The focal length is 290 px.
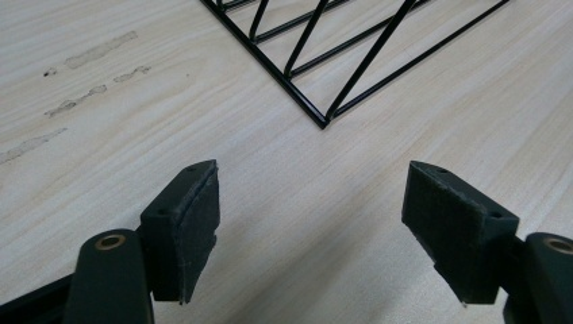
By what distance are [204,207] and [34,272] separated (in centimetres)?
8.3

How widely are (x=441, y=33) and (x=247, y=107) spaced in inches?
5.45

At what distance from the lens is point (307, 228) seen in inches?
5.01

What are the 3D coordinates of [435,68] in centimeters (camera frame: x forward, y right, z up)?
(17.6, 9.0, 5.7)

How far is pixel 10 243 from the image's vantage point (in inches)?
4.47

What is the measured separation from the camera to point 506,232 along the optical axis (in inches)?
2.63

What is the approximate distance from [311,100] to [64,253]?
0.129m

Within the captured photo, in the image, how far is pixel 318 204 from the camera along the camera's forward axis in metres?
0.132

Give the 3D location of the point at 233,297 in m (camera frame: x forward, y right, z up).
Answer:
(0.113, -0.021, -0.052)

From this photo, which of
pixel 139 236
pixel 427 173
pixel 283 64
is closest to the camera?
pixel 139 236

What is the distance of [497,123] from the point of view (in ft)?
0.533

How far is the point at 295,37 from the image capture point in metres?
0.175

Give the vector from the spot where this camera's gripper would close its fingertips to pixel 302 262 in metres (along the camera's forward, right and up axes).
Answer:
(0.008, -0.003, -0.034)

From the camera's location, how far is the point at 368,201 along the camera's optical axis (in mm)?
135

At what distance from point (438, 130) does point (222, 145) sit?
11.4 centimetres

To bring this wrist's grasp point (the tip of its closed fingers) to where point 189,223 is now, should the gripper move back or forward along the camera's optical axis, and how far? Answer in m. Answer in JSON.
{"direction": "back", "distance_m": 0.041}

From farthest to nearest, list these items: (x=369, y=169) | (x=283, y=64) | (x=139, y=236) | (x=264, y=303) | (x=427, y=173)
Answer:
(x=283, y=64)
(x=369, y=169)
(x=264, y=303)
(x=427, y=173)
(x=139, y=236)

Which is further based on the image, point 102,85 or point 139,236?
point 102,85

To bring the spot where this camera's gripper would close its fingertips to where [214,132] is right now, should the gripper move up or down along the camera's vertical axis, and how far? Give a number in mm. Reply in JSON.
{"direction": "up", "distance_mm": 22}

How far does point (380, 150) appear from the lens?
0.148 metres

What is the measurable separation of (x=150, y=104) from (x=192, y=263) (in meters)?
0.099

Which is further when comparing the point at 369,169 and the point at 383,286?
the point at 369,169

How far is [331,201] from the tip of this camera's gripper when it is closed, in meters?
0.025

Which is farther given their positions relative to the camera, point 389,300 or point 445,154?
point 445,154

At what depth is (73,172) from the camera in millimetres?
128

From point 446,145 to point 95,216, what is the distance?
0.555 ft

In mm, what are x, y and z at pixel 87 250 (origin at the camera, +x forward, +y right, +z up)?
(62, -42, -19)
